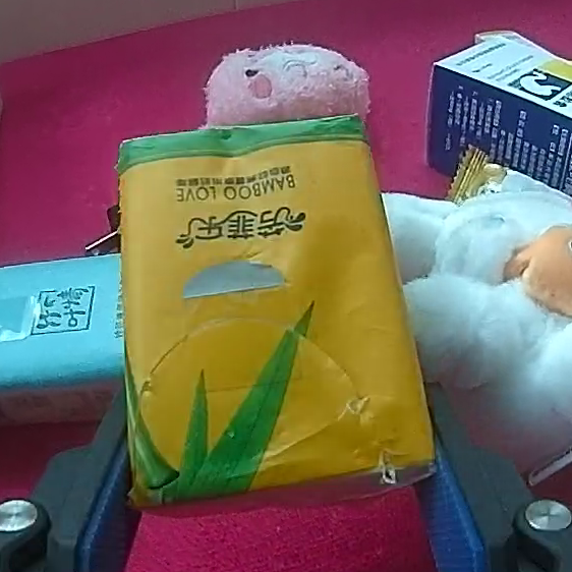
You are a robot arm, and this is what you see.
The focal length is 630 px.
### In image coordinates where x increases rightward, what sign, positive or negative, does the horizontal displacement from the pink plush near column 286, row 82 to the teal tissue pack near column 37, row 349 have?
Negative

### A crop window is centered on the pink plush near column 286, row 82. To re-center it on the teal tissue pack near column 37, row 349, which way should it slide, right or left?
Left

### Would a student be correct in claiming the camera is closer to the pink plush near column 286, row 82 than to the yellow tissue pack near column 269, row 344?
No

